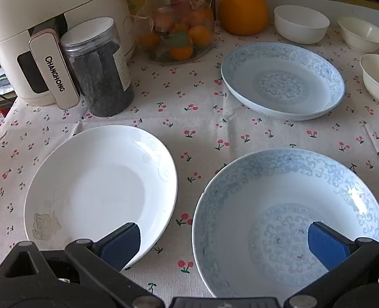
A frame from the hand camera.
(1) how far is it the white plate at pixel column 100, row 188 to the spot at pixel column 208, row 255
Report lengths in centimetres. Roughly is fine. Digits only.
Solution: 15
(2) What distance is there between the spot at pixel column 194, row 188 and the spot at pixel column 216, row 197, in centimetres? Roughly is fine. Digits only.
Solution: 4
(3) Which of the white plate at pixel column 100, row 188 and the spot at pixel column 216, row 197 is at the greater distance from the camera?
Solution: white plate at pixel column 100, row 188
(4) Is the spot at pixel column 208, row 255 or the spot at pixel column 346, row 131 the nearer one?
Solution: spot at pixel column 208, row 255
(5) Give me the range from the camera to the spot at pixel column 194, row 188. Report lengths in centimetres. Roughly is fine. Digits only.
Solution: 28
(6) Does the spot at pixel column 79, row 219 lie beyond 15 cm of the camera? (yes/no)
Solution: yes
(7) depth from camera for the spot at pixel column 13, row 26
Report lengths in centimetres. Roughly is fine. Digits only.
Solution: 28
